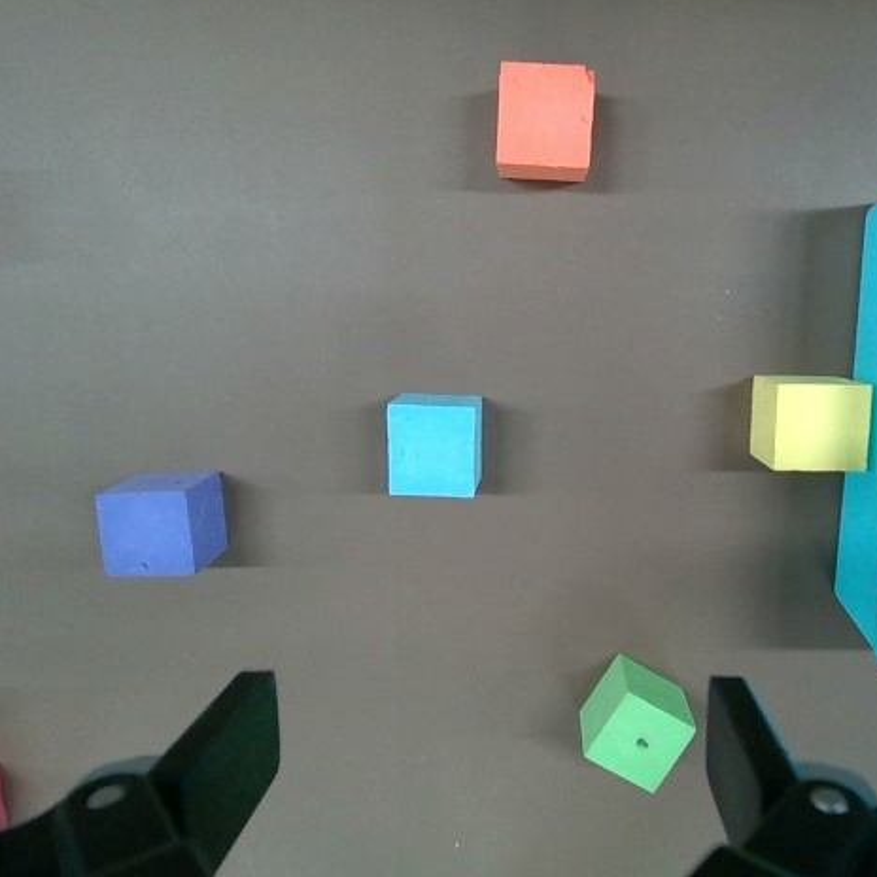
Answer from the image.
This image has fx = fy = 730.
> In a horizontally flipped copy of this photo, is the green cube @ (637,717) to the left or right of the resting blue block @ (161,526)? Answer in JSON.
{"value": "left"}
> Which way, left or right in the image, would the resting blue block @ (161,526) be shoved if the orange cube @ (545,120) were pushed straight into it? Answer in JSON.
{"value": "left"}
